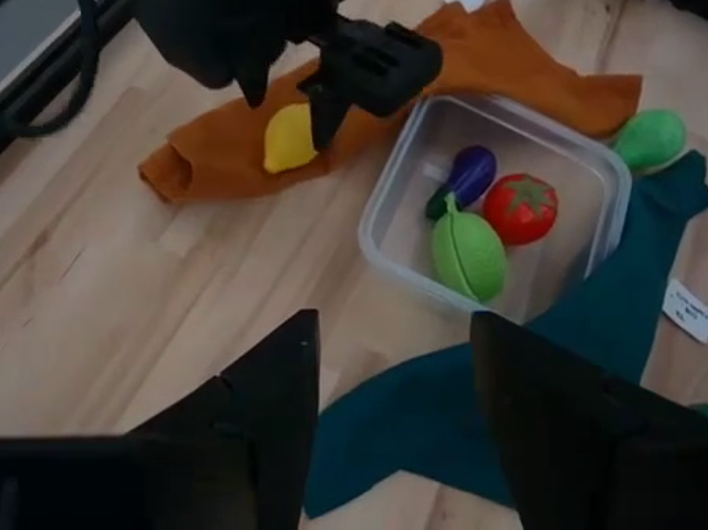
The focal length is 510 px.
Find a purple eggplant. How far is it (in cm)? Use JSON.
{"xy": [475, 165], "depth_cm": 40.5}
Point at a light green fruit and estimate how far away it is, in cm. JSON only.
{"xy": [468, 250], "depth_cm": 36.2}
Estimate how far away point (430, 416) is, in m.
0.336
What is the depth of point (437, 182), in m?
0.429
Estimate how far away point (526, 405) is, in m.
0.080
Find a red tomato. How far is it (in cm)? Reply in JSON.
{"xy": [521, 200], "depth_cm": 38.2}
